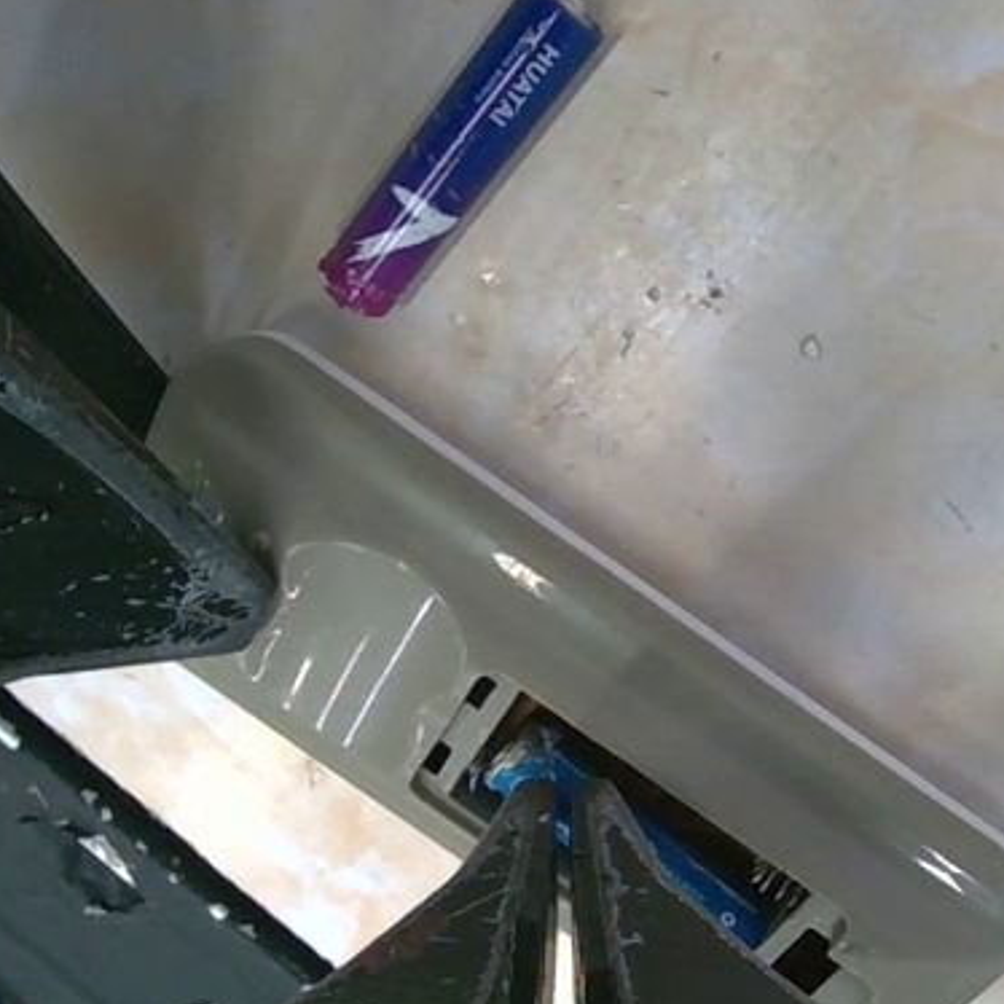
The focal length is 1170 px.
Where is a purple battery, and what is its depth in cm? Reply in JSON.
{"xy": [535, 52], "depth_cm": 12.6}
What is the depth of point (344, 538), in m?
0.143
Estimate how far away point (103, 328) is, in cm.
14.2
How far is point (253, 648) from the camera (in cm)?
15.3
